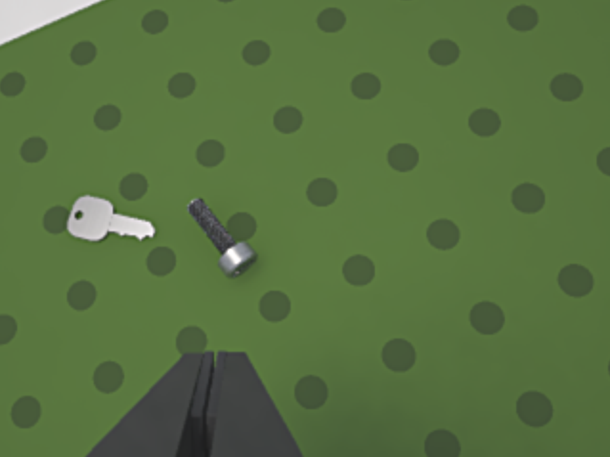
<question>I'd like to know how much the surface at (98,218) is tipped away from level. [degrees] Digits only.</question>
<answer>0</answer>
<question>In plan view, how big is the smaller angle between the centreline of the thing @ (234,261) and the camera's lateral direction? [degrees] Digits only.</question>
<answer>52</answer>
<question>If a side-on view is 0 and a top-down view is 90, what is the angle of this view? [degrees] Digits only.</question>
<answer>73</answer>
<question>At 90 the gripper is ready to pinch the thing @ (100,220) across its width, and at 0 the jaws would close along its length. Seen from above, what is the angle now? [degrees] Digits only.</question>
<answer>17</answer>
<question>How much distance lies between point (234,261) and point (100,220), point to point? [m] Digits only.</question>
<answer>0.06</answer>
